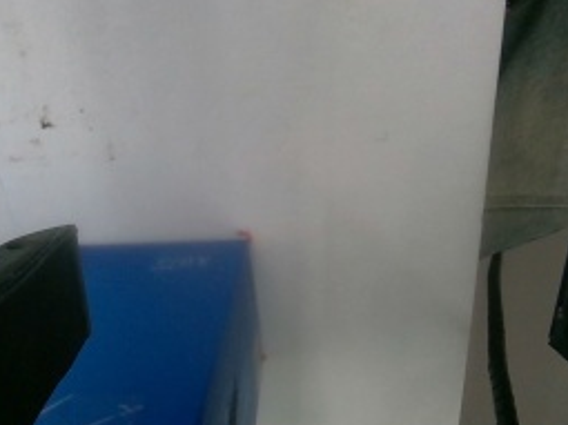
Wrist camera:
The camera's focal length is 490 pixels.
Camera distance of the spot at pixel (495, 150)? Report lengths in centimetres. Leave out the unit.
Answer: 39.7
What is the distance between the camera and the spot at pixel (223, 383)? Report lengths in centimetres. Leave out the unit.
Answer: 20.8
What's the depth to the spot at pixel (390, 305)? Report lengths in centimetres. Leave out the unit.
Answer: 32.3
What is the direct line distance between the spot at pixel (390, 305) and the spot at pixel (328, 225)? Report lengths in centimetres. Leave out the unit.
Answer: 7.3
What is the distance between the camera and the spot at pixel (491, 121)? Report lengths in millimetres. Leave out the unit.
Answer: 274
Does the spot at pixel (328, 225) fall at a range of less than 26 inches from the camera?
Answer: yes
